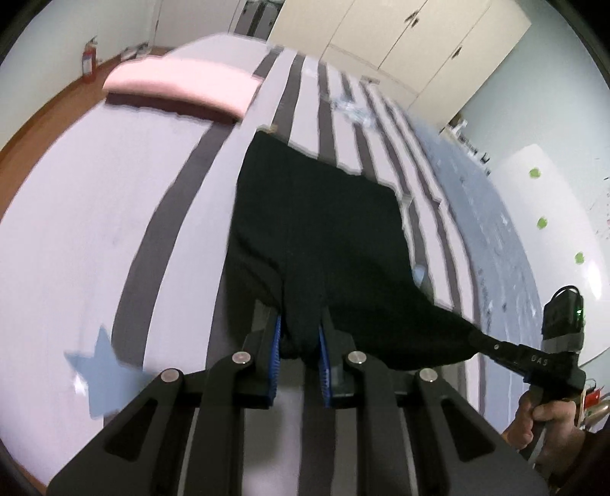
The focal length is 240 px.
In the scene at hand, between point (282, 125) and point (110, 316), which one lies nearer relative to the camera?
point (110, 316)

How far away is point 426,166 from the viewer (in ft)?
2.099

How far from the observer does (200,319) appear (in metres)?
0.208

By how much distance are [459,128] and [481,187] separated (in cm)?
83.7

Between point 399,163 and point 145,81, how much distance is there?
62.1cm

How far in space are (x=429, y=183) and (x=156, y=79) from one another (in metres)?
0.711

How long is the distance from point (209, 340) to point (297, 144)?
364mm

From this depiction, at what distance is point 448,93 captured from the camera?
49.29 inches

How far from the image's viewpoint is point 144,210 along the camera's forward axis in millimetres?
236

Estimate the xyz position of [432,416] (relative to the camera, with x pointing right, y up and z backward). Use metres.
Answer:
(0.039, -0.049, -0.046)

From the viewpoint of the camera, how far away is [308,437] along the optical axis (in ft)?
0.602

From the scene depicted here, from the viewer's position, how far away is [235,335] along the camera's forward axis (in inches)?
8.46

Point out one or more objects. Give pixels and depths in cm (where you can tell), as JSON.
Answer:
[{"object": "bed", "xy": [95, 198]}, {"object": "folded pink cloth", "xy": [183, 82], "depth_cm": 31.1}, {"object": "black garment", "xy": [320, 228]}]

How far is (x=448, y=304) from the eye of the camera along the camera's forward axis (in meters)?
0.373

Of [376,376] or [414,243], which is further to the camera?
[414,243]

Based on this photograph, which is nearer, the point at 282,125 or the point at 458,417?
the point at 458,417

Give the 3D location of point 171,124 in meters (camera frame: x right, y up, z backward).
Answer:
(-0.220, 0.210, -0.318)

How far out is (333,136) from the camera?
1.590ft
